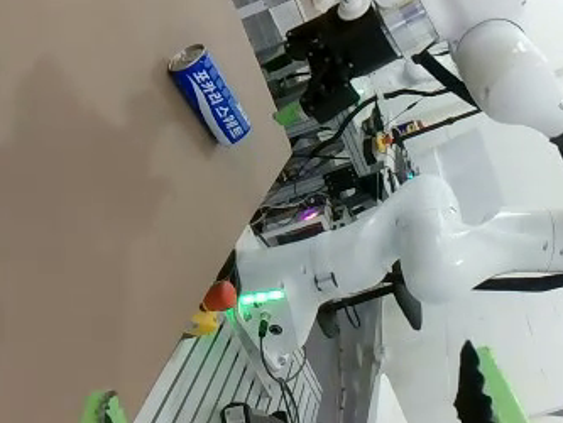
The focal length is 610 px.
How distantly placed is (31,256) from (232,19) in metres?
0.693

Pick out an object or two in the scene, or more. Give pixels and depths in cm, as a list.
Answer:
- can [210,93]: 75.3 cm

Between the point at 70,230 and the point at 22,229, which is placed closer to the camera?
the point at 22,229

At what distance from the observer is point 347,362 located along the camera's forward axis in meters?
3.901

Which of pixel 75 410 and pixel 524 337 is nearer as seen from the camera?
pixel 75 410

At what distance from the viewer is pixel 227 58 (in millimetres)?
934

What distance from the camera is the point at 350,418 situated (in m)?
3.653

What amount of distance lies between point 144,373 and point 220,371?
0.411m

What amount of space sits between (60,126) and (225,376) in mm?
544

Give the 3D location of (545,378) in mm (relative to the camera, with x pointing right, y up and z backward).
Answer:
(1655, -1052, -3516)

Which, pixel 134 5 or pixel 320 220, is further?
pixel 320 220

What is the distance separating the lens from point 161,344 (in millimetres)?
557

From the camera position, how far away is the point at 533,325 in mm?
3937

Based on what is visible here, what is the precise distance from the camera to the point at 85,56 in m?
0.563

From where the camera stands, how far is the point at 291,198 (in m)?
3.104

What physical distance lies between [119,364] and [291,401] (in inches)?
26.07

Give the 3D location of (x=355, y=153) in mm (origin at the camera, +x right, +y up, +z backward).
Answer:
(336, 265, -2750)

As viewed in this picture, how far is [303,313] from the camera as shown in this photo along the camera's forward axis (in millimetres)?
1037
